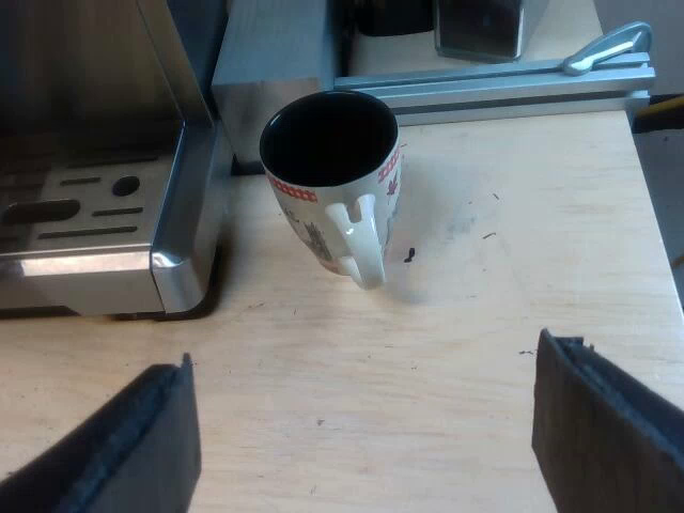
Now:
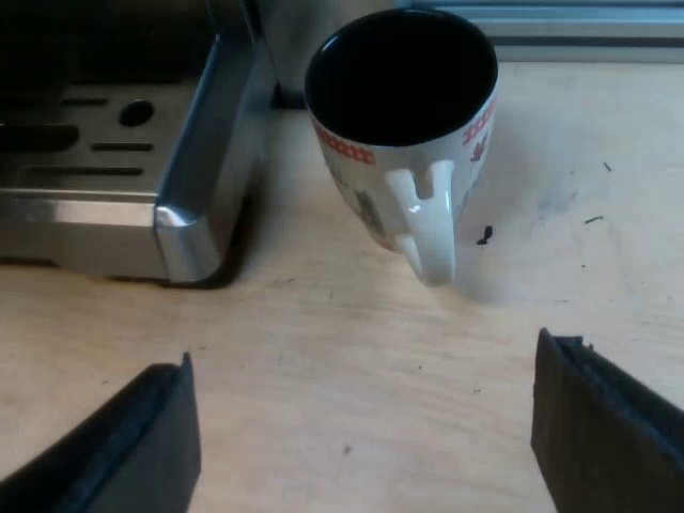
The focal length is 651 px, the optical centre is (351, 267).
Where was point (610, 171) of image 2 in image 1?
[498, 199]
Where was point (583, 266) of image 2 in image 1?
[484, 270]
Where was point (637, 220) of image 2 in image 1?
[521, 232]
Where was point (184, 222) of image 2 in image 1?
[174, 263]
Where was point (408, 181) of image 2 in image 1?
[342, 210]
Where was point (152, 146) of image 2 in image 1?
[142, 209]
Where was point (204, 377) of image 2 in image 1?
[199, 385]
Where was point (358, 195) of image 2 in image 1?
[307, 227]
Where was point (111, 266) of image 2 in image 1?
[116, 306]
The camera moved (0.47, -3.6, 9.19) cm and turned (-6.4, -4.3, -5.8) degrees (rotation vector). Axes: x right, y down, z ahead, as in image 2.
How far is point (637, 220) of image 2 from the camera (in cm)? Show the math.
Same point in image 1: (521, 232)
Lens distortion: small
Corrected for the turn = (521, 232) rotated by (6.4, 4.3, 5.8) degrees = (583, 177)
Shift in x = 583 − 637 = -54 px
Pixels from centre = 583 − 351 = 232 px
Depth = (focal length × move right − pixels from centre × move ahead) ÷ shift = (651 × 0.47 − 232 × 9.19) ÷ (-54) = (305.97 − 2132.08) ÷ (-54) = -1826.11 ÷ (-54) = 33.8 cm
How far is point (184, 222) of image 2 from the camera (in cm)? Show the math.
Same point in image 1: (174, 263)
Lens distortion: small
Corrected for the turn = (174, 263) rotated by (6.4, 4.3, 5.8) degrees = (229, 175)
Shift in y = 175 − 222 = -47 px
Pixels from centre = 175 − 267 = -92 px
Depth = (focal length × move down − pixels from centre × move ahead) ÷ shift = (651 × (-3.6) − (-92) × 9.19) ÷ (-47) = (-2343.6 − (-845.48)) ÷ (-47) = -1498.12 ÷ (-47) = 31.9 cm
